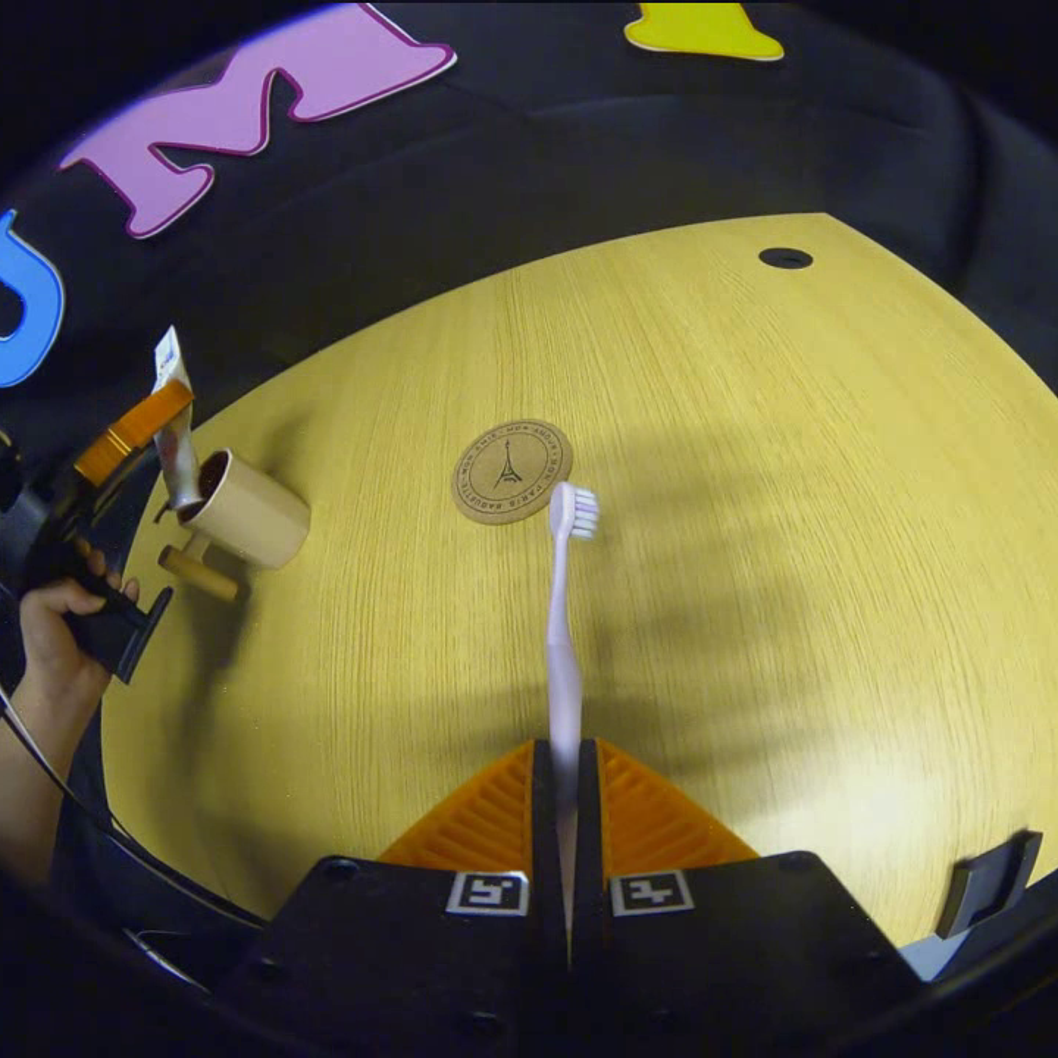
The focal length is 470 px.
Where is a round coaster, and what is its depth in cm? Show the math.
Position in the image: (507, 472)
Opposite edges: (454, 500), (569, 442)
Apparent size = √((569 − 454)² + (500 − 442)²) = 129 px
Real size ≈ 9.4 cm
Distance = focal length × real size ÷ apparent size = 470 × 9.4 ÷ 129 = 34.2 cm
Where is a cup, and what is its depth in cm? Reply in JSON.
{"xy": [253, 516], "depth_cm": 31.7}
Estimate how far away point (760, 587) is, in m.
0.232
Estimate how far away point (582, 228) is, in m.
0.421
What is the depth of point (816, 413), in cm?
27.1
